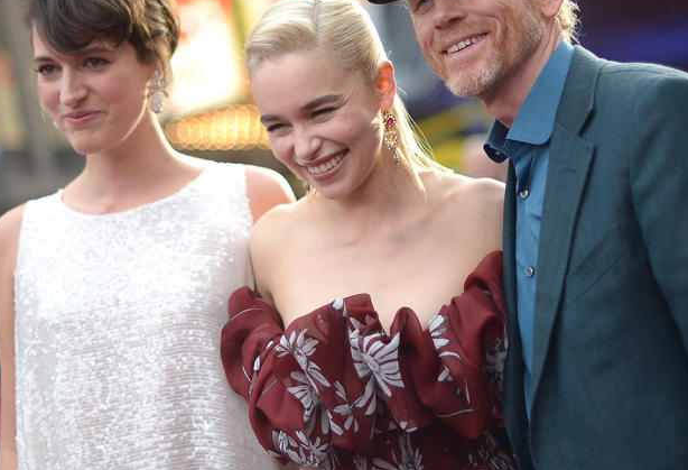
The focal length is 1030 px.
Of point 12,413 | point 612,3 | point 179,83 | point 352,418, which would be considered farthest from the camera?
point 179,83

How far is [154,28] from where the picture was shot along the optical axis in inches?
105

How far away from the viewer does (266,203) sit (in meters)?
2.87

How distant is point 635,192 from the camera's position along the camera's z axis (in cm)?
180

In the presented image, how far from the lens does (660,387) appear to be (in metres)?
1.82

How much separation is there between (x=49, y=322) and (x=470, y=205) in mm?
1121

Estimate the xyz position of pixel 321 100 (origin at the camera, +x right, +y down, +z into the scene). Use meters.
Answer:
(-0.05, -0.32, 2.43)

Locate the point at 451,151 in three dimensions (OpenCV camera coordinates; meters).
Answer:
(1.59, -1.23, 15.26)

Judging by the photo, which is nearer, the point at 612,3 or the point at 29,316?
the point at 29,316

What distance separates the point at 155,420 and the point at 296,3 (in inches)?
43.1

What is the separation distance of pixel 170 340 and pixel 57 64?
75 cm

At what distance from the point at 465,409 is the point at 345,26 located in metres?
0.96

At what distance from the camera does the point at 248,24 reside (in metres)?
16.8

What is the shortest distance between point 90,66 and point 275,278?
0.71 meters

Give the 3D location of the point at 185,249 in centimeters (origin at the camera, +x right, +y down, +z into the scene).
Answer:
(-42, 4, 271)

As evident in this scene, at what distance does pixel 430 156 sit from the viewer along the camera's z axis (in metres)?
2.97

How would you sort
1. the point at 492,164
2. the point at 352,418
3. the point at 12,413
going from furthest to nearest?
the point at 492,164
the point at 12,413
the point at 352,418

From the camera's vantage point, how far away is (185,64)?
57.8 ft

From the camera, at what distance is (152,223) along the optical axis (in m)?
2.76

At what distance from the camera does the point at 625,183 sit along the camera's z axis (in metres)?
1.83

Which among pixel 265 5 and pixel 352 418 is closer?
pixel 352 418

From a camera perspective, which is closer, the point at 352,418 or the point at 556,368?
the point at 556,368

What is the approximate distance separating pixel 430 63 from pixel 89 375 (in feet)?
3.86
